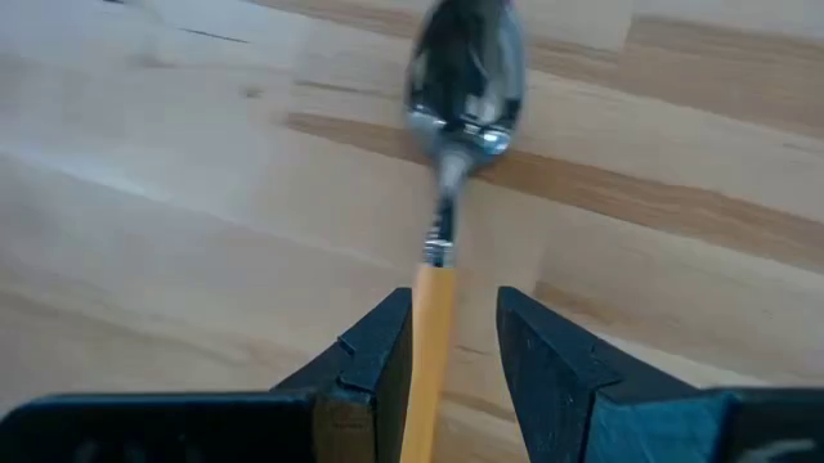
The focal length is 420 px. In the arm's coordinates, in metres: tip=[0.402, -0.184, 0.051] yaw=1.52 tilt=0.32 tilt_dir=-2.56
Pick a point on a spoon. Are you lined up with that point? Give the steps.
Spoon: at (468, 66)
Going straight down, the gripper lands at: (474, 264)
Error right in the image ≈ -0.003 m
Error up in the image ≈ 0.070 m
Image right, in the arm's axes = (cos(yaw), sin(yaw)) = (cos(1.52), sin(1.52)) = (0.051, 0.999)
Image up, in the arm's axes = (-sin(yaw), cos(yaw)) = (-0.999, 0.051)
Move = error right × image right + error up × image up = -0.003 × (0.051, 0.999) + 0.070 × (-0.999, 0.051) = (-0.070, 0.001) m
Goal = tip + move = (0.402, -0.184) + (-0.070, 0.001) = (0.332, -0.183) m
Length of the move = √((-0.070)² + 0.001²) = 0.070 m
Lined up (within 0.02 m)? 0.070 ≥ 0.02, so no
